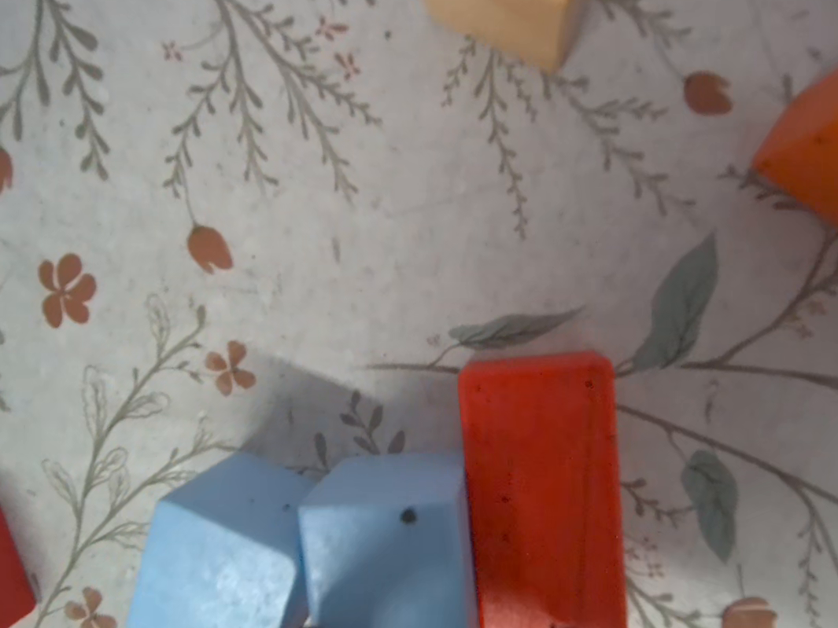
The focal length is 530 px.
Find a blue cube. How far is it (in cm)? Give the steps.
Pixel: (388, 554)
Edges: (304, 574), (473, 559)
Size in pixels = √((473 - 304)² + (574 - 559)²) = 170 px
Physical size ≈ 3.1 cm
Depth = focal length × physical size / size in pixels = 530 × 3.1 / 170 = 9.7 cm
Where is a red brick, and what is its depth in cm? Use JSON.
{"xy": [542, 513], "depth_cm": 10.3}
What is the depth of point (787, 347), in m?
0.108
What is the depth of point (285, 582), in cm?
9.8
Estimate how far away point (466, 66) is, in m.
0.110
